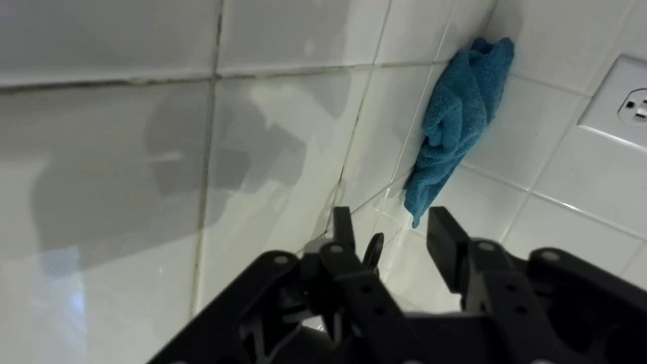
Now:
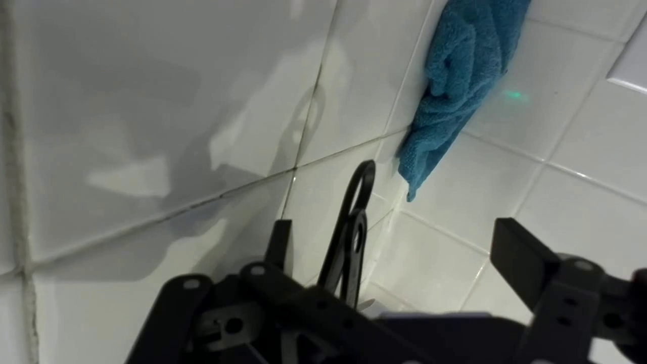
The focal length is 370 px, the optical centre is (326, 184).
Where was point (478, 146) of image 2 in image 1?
[473, 177]
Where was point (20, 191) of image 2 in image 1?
[195, 296]
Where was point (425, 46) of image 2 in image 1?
[422, 113]
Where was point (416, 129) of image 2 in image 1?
[418, 170]
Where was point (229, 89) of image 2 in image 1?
[288, 208]
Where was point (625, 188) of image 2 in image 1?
[595, 214]
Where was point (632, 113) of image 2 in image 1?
[599, 154]
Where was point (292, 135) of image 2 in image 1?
[324, 213]
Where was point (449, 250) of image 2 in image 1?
hidden
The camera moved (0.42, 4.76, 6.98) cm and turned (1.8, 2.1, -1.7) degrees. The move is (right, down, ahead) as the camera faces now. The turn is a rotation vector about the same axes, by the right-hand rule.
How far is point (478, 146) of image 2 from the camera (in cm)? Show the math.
Same point in image 1: (473, 177)
Lens distortion: small
Corrected for the turn = (473, 177) rotated by (-1.8, -2.1, 1.7) degrees = (457, 193)
Disparity in y = 193 - 146 = 47 px
Pixels from centre = 193 - 184 = 9 px
Depth = (focal length · move down - pixels from centre · move ahead) / disparity = (370 · 4.76 - 9 · 6.98) / 47 = (1761.2 - 62.82) / 47 = 1698.38 / 47 = 36.1 cm
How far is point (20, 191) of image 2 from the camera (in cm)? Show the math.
Same point in image 1: (195, 296)
Lens distortion: small
Corrected for the turn = (195, 296) rotated by (-1.8, -2.1, 1.7) degrees = (175, 306)
Disparity in x = 175 - 20 = 155 px
Pixels from centre = 175 - 326 = -151 px
Depth = (focal length · move right - pixels from centre · move ahead) / disparity = (370 · 0.42 - (-151) · 6.98) / 155 = (155.4 - (-1053.98)) / 155 = 1209.38 / 155 = 7.8 cm
